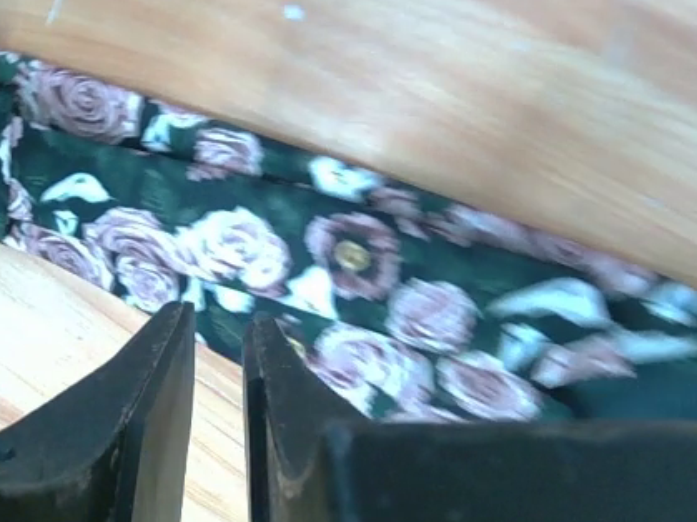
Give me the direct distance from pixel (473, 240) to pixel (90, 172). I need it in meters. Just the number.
0.107
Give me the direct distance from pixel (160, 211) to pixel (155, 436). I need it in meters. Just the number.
0.112
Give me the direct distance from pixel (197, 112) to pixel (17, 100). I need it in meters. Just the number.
0.057
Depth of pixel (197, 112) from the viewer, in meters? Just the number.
0.192
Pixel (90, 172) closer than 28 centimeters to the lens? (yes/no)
yes
